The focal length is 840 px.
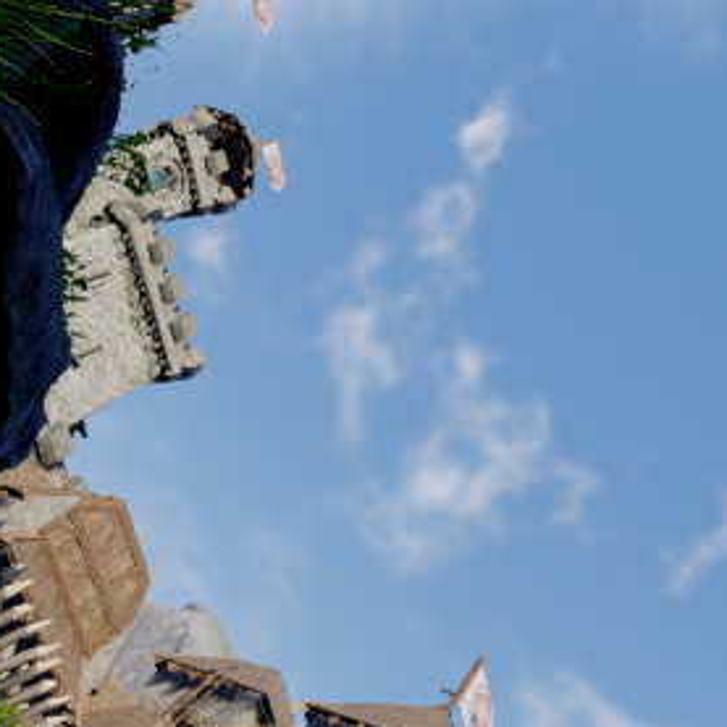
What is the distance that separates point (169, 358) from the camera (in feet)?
174

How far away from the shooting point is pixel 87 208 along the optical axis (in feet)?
168

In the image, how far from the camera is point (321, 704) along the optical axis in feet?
111

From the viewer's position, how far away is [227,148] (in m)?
65.0

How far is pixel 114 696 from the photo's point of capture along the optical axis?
93.5ft

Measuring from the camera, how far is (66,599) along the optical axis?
22.6 meters

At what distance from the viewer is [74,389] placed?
47092 millimetres

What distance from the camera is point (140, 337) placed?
51493 mm
